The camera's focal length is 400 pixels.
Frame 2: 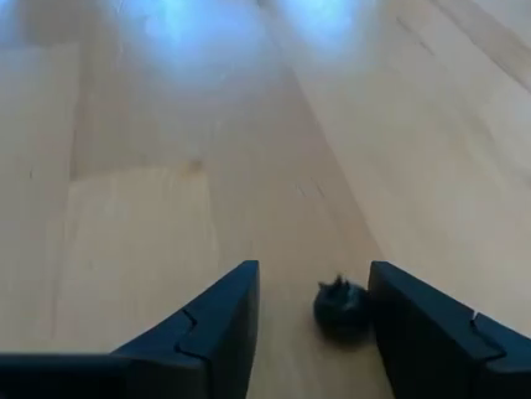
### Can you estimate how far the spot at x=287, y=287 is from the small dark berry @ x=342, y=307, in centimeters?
1.9 centimeters.

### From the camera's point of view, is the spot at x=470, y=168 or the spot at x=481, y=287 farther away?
The spot at x=470, y=168.

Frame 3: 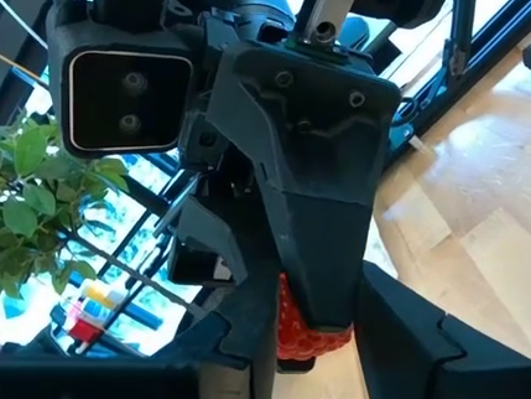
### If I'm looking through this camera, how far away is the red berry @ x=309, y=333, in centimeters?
10.4 centimeters.

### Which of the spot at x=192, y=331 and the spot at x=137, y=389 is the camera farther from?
The spot at x=192, y=331.

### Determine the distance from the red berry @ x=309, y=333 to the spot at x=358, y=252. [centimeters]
2.5 centimeters.

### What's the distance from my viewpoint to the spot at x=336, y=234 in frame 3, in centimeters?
10.9 centimeters.

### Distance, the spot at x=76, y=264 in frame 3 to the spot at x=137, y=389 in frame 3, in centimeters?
53.2 centimeters.

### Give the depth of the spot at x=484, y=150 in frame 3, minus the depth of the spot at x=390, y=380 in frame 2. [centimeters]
31.3 centimeters.

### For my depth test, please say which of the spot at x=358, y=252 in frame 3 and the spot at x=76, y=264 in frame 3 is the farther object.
The spot at x=76, y=264 in frame 3.

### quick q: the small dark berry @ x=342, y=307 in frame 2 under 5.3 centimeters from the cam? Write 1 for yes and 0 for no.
0

